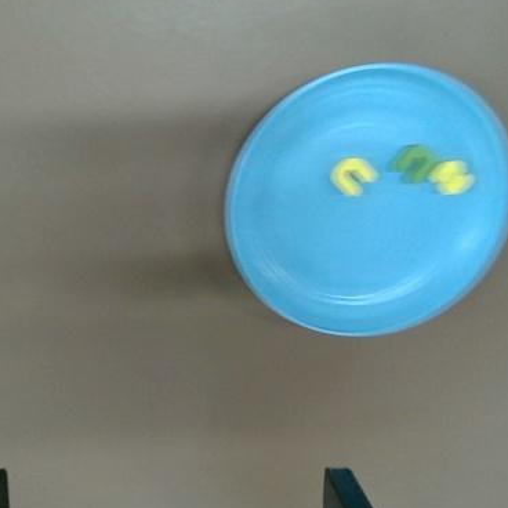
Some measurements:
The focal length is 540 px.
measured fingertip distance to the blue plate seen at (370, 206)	290mm
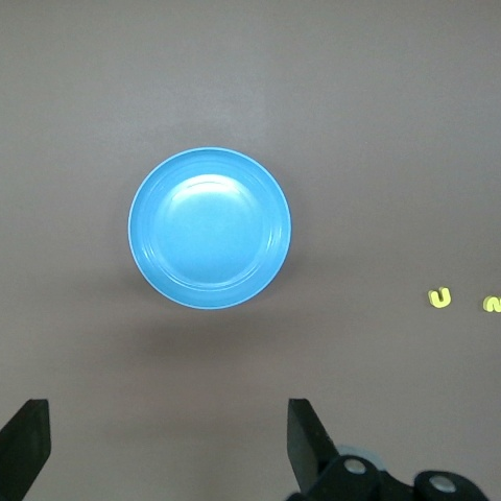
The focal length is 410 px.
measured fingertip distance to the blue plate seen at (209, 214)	362mm
